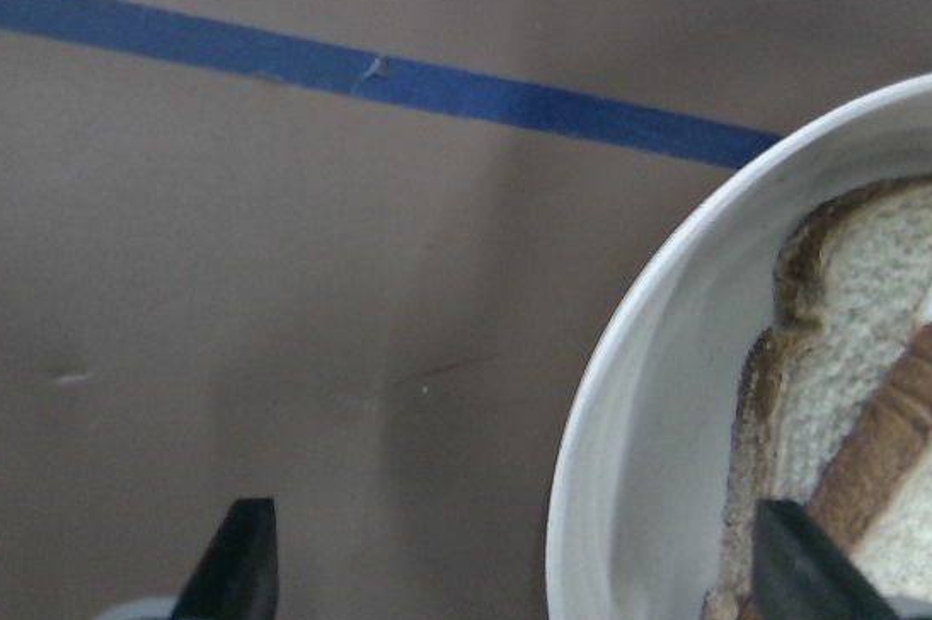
can u tell if the bread at (x=845, y=430) is left or right of gripper
Answer:
Should be right.
how far is the bread at (x=845, y=430) off the gripper line vertically in the hand cam
Measure in mm.
Answer:
Should be 13 millimeters up.
If I'm looking through this camera, how far away is the bread at (x=845, y=430)? Measure in mm.
Answer:
Approximately 175 millimeters.
